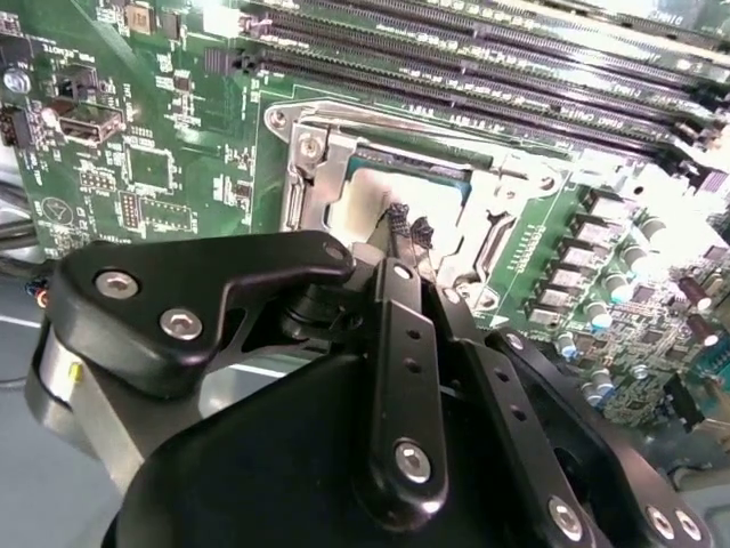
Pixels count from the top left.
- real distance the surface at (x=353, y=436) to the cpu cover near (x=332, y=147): 10.3 cm
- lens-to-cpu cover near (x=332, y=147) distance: 14.9 cm
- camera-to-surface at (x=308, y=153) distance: 15.1 cm
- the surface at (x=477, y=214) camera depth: 15.9 cm
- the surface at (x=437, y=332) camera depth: 11.1 cm
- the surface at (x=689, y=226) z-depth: 16.2 cm
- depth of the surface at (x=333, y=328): 11.3 cm
